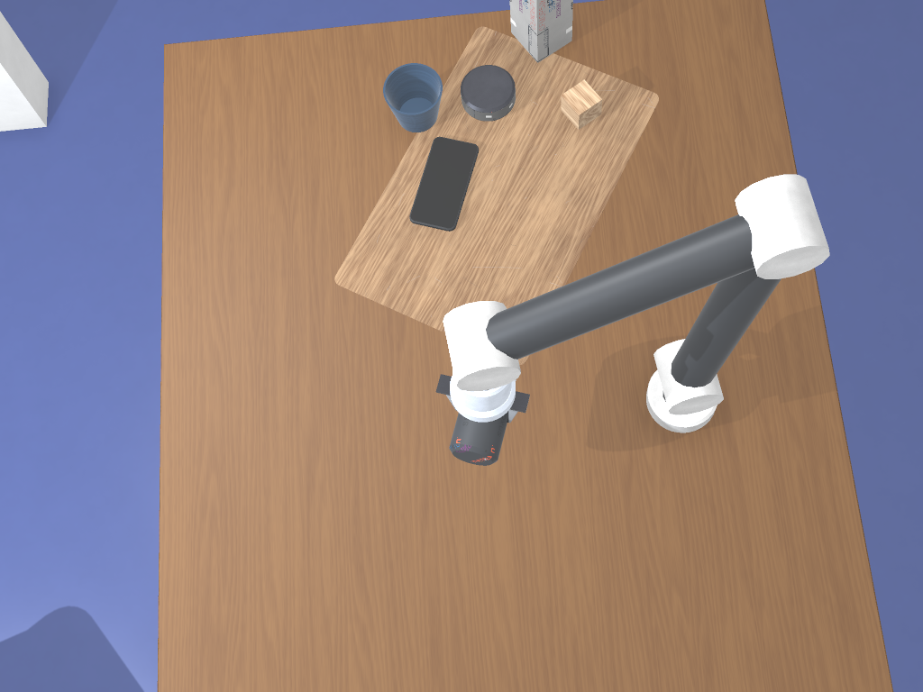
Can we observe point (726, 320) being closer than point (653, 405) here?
Yes

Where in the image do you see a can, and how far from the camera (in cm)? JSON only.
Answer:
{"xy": [488, 93], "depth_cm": 196.9}

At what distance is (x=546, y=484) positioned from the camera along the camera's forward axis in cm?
178.6

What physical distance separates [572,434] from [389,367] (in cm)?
28.4

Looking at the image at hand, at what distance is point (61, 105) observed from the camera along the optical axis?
2.894 metres

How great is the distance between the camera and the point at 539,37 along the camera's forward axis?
1.959m

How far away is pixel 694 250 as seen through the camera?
132.4cm

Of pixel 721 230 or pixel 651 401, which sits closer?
pixel 721 230

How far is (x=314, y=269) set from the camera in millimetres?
1923

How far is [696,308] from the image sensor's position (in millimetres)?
1862

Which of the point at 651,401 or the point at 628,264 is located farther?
the point at 651,401

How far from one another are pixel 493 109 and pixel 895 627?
4.072 feet

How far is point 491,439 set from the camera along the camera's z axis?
5.450 feet

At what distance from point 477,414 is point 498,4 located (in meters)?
1.585

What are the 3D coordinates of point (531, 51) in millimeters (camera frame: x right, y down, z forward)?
(110, -464, 2016)

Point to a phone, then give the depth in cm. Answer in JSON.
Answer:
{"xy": [443, 184], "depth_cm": 194.9}

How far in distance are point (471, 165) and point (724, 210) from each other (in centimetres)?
38.7

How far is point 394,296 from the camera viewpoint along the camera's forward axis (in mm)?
1899

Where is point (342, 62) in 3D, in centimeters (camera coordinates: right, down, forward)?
(-19.1, -45.4, 204.6)
